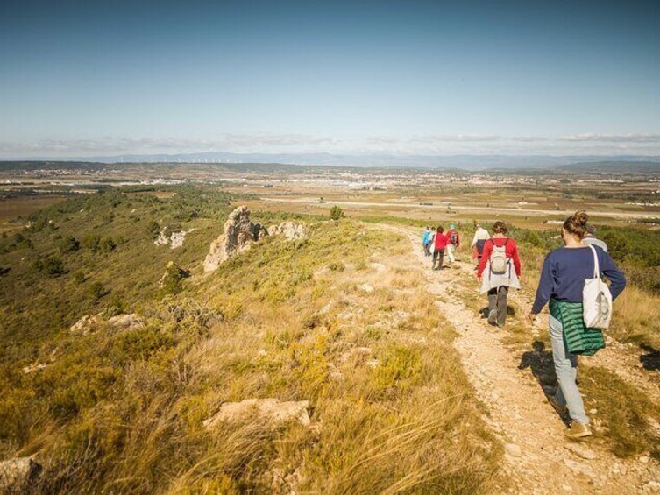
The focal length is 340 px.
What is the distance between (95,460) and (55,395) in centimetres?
126

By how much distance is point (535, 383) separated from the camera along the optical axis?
542cm

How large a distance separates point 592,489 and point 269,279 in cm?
1468

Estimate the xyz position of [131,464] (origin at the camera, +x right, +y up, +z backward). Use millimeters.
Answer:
(-1692, -1864, -2926)

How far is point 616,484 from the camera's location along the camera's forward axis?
3347mm

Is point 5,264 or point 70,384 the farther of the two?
point 5,264

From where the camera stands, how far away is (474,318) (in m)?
8.73

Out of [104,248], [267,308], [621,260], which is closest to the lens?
[267,308]

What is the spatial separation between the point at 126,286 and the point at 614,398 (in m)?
54.1

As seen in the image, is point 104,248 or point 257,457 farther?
point 104,248

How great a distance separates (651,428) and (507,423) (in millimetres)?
1727

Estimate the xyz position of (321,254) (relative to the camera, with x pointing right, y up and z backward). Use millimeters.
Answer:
(-601, -527, -23826)

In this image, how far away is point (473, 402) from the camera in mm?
4791

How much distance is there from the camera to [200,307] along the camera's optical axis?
8.62 m

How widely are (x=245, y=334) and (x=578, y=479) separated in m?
5.66

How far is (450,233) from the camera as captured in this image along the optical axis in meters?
15.5

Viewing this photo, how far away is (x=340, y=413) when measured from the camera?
3.84 m

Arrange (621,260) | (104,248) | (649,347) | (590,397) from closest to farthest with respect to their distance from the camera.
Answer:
(590,397) → (649,347) → (621,260) → (104,248)

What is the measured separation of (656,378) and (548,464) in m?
3.59

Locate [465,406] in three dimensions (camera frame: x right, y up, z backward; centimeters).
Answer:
(186, -217, -453)

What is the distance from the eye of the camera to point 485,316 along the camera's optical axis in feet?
28.8

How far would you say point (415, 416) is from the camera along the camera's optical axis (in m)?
3.81

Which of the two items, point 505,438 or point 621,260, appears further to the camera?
point 621,260
